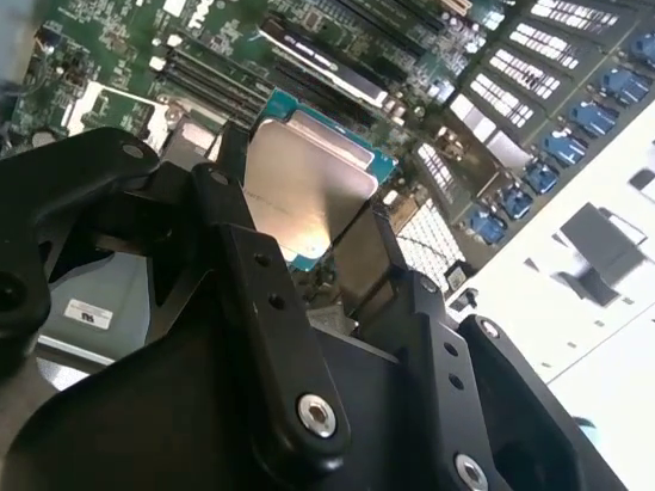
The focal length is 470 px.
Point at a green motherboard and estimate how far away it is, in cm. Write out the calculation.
Pixel: (155, 24)
Endpoints: (48, 17), (484, 40)
Size in the image = √((484 − 48)² + (40 − 17)²) = 437 px
True size ≈ 31.2 cm
Distance = focal length × true size ÷ size in the image = 470 × 31.2 ÷ 437 = 33.6 cm
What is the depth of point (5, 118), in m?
0.377
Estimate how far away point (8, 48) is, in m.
0.351
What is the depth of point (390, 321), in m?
0.110
